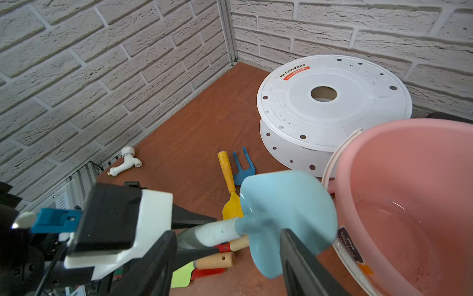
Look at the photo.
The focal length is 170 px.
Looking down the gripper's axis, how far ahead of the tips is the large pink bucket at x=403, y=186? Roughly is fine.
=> roughly 14 cm
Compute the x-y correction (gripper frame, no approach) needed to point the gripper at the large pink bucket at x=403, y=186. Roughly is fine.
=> 26 cm right; 8 cm down
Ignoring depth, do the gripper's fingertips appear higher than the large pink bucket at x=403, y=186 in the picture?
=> no
